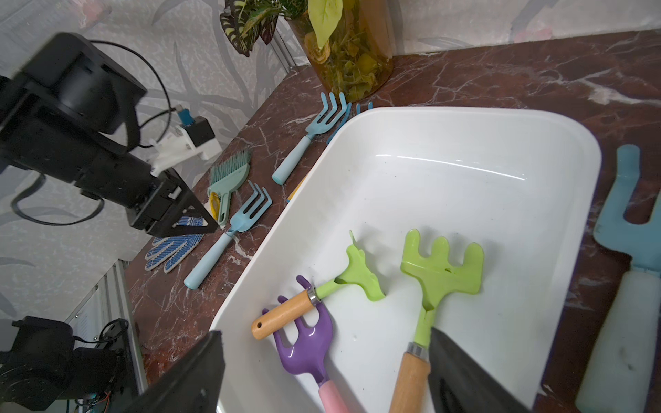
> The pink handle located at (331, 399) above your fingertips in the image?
No.
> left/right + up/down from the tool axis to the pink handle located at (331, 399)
Right 0.7 cm, then down 15.2 cm.
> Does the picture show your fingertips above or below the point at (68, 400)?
Above.
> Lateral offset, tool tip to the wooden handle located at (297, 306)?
Left 3.1 cm.
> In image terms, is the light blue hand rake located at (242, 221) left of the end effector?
Yes.
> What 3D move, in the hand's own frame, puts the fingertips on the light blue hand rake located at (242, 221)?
Left 15.3 cm, then down 12.5 cm, then forward 31.1 cm.
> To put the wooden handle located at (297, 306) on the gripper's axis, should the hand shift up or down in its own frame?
Down.
